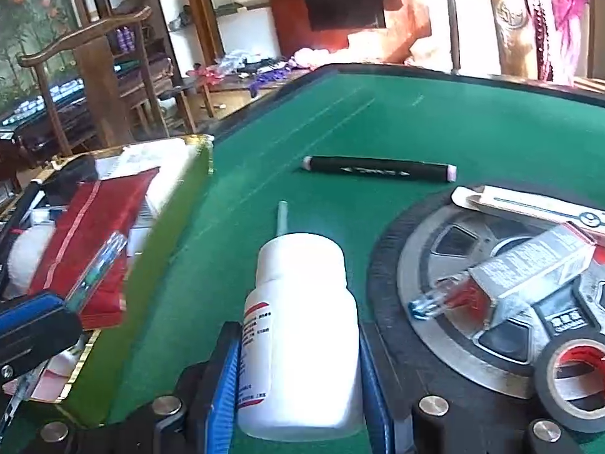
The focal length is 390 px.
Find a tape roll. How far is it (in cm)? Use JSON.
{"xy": [597, 414], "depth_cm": 12.7}
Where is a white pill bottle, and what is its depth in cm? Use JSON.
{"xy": [299, 366], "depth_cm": 9.5}
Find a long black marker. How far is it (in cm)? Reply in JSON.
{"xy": [347, 166], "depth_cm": 36.3}
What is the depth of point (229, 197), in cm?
37.6
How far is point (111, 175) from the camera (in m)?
0.353
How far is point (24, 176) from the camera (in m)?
1.978
